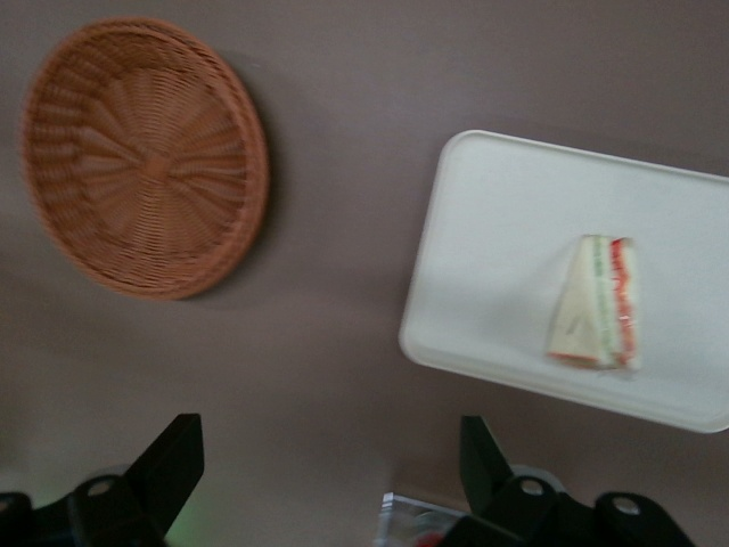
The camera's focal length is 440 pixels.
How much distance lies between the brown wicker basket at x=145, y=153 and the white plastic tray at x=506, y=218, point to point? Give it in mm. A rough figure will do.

419 millimetres.

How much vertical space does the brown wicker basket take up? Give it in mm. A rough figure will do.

60 millimetres.

